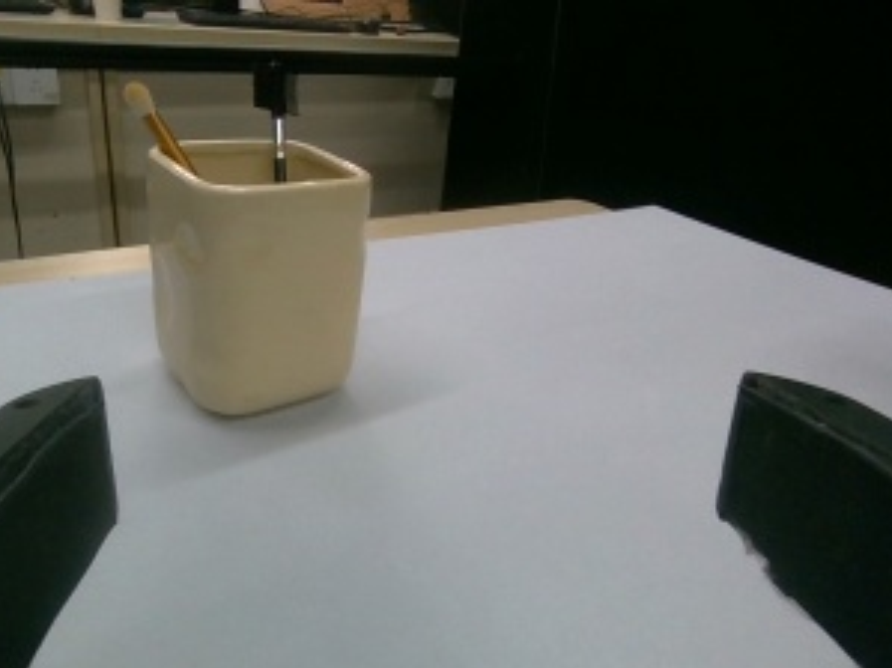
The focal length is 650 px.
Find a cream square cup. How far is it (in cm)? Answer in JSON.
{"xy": [258, 240], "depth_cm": 25.6}
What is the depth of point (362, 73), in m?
1.246
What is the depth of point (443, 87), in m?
1.813
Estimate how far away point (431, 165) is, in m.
1.987
